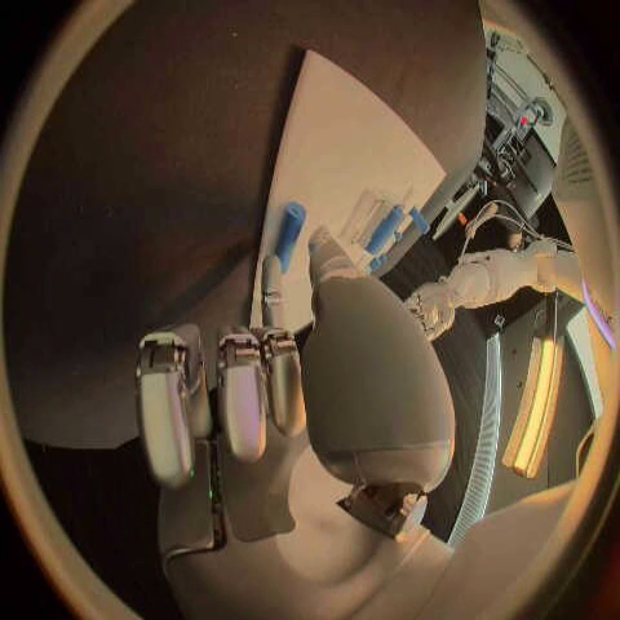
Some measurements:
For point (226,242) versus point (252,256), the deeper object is point (252,256).
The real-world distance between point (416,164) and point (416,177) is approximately 3.1 cm.
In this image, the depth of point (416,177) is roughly 19.2 cm.
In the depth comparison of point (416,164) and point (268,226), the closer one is point (268,226).
